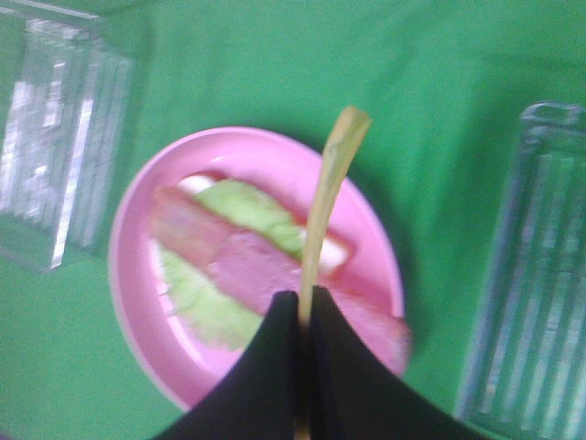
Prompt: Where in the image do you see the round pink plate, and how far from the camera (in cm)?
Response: <124, 265>, 33.8 centimeters

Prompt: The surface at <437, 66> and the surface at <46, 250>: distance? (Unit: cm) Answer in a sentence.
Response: The distance from the surface at <437, 66> to the surface at <46, 250> is 34.7 centimeters.

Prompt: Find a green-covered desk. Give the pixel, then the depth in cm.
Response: <274, 64>, 32.3 centimeters

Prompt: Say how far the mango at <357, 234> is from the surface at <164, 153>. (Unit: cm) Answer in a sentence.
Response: I can't spot any mango.

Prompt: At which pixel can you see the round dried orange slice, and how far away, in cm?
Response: I can't tell, because I don't see any round dried orange slice.

